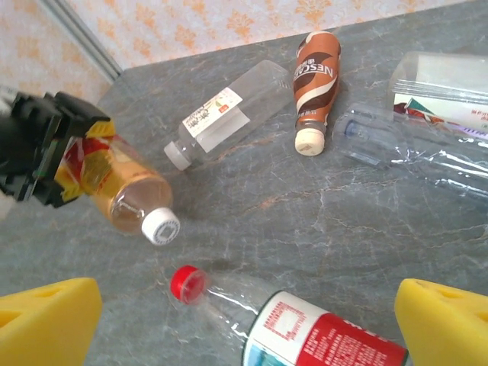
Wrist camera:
**Question:** Reading this photo right to left, which comes first, the brown bottle at (316, 79) or the white label at (207, 114)?
**Answer:** the brown bottle

**Question:** If the aim is to nudge the white label at (207, 114) so it ends up nearer the brown bottle at (316, 79), should the gripper contact the white label at (207, 114) on its left or right side from the camera's perspective?
**Answer:** left

